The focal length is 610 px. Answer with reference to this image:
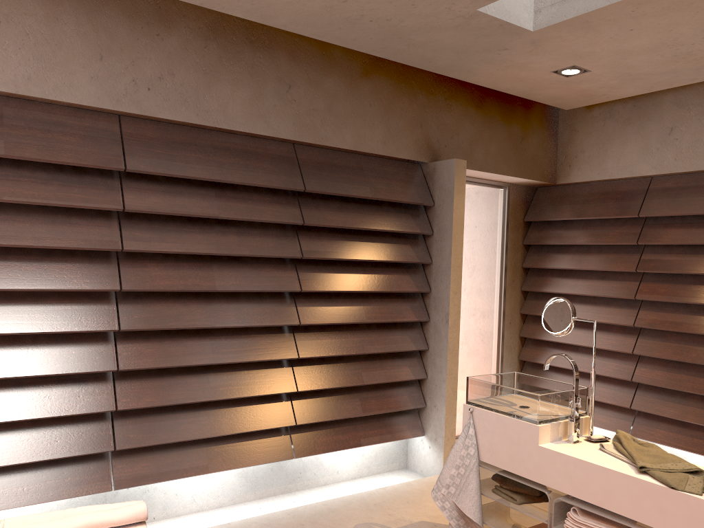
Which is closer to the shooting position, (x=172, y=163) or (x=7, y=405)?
(x=7, y=405)

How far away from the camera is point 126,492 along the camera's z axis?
3.09m

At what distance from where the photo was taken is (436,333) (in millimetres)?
3953

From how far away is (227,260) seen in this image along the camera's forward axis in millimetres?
3273

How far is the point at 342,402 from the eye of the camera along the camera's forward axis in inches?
145

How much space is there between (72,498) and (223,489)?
85 centimetres

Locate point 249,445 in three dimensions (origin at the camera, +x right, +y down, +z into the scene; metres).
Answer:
(-0.56, 0.99, 3.34)

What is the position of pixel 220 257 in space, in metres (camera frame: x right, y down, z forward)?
(-0.70, -0.03, 3.25)

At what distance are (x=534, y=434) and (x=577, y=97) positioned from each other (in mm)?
2609

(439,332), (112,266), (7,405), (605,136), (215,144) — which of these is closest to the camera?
(7,405)

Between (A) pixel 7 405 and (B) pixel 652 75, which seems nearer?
(A) pixel 7 405

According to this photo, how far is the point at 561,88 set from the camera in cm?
396

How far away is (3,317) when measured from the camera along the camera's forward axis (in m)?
2.63

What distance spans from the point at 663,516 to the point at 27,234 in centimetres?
273

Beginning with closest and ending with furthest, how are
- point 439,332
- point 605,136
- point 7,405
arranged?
point 7,405
point 439,332
point 605,136

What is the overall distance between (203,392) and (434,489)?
125 centimetres

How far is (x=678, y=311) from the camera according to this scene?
4.01 metres

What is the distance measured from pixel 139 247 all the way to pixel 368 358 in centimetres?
158

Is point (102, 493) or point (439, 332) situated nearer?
point (102, 493)

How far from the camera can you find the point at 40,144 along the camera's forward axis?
8.85ft

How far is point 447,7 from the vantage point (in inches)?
110

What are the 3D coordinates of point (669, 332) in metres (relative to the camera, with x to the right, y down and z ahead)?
(2.13, 0.46, 4.09)

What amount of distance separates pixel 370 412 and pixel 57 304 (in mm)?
1897
